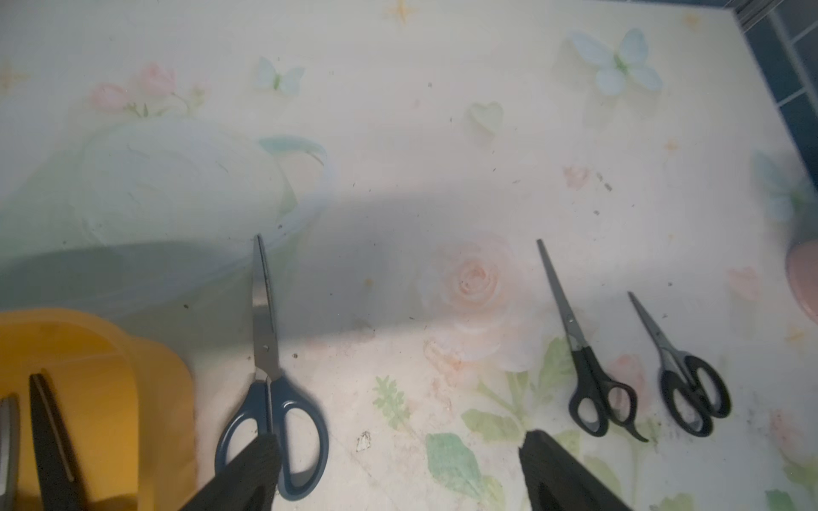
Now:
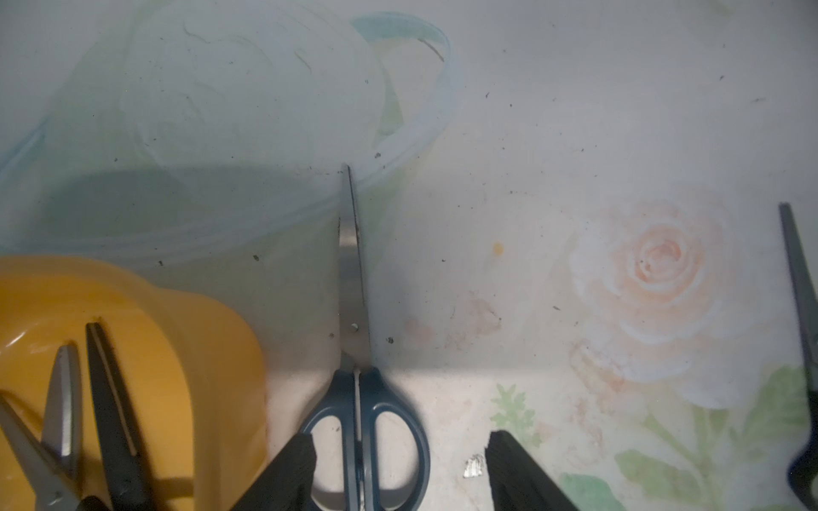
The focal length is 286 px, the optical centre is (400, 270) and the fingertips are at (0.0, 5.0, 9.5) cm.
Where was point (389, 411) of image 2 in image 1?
[295, 408]
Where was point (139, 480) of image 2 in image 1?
[76, 504]
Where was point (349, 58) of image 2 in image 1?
[257, 164]
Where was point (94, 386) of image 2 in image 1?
[35, 428]
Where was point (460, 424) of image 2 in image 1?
[351, 411]
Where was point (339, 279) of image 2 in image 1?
[253, 315]
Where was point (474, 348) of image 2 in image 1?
[357, 353]
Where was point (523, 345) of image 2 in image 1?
[392, 346]
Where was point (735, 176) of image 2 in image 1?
[509, 225]
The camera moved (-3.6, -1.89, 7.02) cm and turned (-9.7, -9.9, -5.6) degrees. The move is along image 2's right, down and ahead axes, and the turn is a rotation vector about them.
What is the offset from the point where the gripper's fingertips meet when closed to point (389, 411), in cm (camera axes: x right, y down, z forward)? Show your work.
In image 1: (295, 408)
Lens distortion: small
Corrected for the turn = (295, 408) rotated by (9.7, 9.9, 5.6) degrees = (343, 340)
Disparity in y = 340 − 411 = -71 px
Pixels from centre = 340 − 270 = 70 px
Depth = (focal length × move down − pixels from centre × move ahead) / disparity = (286 × (-1.89) − 70 × 7.02) / (-71) = (-540.54 − 491.4) / (-71) = -1031.94 / (-71) = 14.5 cm
Right of the camera ≈ -0.6 cm
Down from the camera ≈ 6.6 cm
From the fingertips = (right, down, depth) − fingertips = (-0.6, 6.6, 14.5) − (0.0, 5.0, 9.5) = (-0.6, 1.6, 5.0) cm
Between the fingers? no
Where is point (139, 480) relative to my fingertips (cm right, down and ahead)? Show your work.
In image 1: (76, 504)
Lens distortion: small
Corrected for the turn = (76, 504) rotated by (9.7, 9.9, 5.6) degrees = (180, 384)
Disparity in y = 384 − 480 = -96 px
Pixels from centre = 384 − 270 = 114 px
Depth = (focal length × move down − pixels from centre × move ahead) / disparity = (286 × (-1.89) − 114 × 7.02) / (-96) = (-540.54 − 800.28) / (-96) = -1340.82 / (-96) = 14.0 cm
Right of the camera ≈ -12.8 cm
Down from the camera ≈ 9.6 cm
From the fingertips = (right, down, depth) − fingertips = (-12.8, 9.6, 14.0) − (0.0, 5.0, 9.5) = (-12.8, 4.6, 4.5) cm
Between the fingers? no
